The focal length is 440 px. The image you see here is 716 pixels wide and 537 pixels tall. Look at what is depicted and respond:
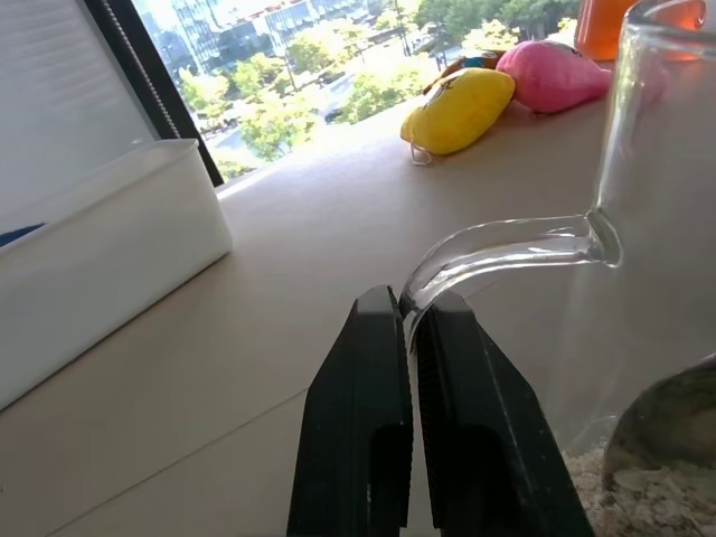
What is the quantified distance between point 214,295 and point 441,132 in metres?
0.222

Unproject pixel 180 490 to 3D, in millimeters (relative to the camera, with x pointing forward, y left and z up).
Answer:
(171, 70, -86)

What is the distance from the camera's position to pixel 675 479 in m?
0.100

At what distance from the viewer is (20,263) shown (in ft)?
0.784

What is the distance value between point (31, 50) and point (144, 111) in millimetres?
131

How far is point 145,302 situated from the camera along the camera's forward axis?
299 millimetres

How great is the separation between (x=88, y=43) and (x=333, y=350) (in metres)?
0.631

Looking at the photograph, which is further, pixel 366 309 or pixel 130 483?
pixel 130 483

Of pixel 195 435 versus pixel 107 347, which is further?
pixel 107 347

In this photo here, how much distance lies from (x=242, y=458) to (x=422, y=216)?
185 mm

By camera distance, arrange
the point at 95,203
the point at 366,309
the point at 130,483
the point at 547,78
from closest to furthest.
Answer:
1. the point at 366,309
2. the point at 130,483
3. the point at 95,203
4. the point at 547,78

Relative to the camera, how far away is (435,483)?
0.229ft

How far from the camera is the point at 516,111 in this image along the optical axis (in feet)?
1.329

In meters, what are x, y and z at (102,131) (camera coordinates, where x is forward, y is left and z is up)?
(0.561, 0.329, 0.181)

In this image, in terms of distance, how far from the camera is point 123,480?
0.185m

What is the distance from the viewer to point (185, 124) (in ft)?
1.920

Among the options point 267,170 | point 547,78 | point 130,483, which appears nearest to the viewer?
point 130,483

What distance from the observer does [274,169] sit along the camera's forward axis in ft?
1.578

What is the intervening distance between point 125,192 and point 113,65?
38.7cm

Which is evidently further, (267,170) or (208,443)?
(267,170)

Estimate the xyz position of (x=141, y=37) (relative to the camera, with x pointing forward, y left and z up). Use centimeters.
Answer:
(53.1, 26.4, 28.6)

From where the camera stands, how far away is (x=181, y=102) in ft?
1.901

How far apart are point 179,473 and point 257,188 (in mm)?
321
